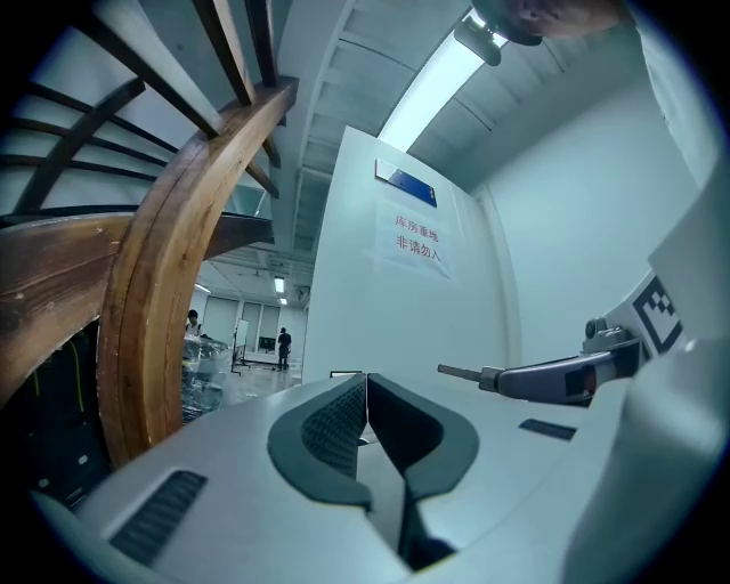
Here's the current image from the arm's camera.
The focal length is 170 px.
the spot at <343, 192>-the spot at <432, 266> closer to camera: The spot at <343, 192>
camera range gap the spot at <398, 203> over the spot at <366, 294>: 12.4 centimeters
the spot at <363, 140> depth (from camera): 55.1 centimeters
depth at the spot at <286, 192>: 129.2 centimeters
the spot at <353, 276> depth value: 40.5 centimeters
